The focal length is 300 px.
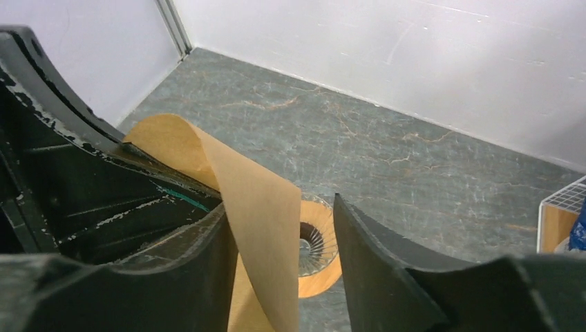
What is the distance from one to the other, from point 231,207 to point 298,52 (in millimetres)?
617

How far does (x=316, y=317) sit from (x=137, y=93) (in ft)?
2.231

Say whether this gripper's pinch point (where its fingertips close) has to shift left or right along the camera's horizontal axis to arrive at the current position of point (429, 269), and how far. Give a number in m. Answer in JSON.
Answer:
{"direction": "right", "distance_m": 0.029}

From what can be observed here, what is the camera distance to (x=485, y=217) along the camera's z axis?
518 mm

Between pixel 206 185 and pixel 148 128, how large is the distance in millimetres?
42

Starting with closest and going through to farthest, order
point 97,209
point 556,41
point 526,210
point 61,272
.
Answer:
point 61,272 → point 97,209 → point 556,41 → point 526,210

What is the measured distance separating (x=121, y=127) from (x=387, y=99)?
1.987ft

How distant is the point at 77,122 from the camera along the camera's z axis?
118 mm

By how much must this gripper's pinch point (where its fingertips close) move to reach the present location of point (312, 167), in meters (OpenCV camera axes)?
(0.042, -0.017, 0.445)

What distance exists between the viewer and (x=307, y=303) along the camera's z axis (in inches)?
18.33

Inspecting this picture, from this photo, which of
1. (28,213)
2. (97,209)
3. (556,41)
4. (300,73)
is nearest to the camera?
(28,213)

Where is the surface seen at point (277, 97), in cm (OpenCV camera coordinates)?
(-3.4, -16.3, 69.9)

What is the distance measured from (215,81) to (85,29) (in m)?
0.280

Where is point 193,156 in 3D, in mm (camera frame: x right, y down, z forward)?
(-48, -5, 145)

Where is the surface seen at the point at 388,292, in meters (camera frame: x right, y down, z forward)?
(0.023, 0.030, 0.070)

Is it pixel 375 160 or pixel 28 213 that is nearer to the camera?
pixel 28 213

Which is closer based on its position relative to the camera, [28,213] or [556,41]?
[28,213]

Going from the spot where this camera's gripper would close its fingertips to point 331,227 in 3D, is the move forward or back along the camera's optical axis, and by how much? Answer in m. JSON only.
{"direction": "forward", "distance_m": 0.221}

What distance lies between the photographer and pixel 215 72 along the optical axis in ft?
2.493

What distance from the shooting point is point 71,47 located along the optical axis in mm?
601

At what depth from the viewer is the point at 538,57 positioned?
44.4cm

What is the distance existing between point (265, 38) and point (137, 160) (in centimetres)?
62.2

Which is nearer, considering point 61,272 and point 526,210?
point 61,272

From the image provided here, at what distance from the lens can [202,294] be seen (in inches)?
3.27

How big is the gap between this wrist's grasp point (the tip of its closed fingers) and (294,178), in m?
0.434

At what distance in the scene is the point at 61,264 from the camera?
0.124ft

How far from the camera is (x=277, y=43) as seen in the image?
0.678m
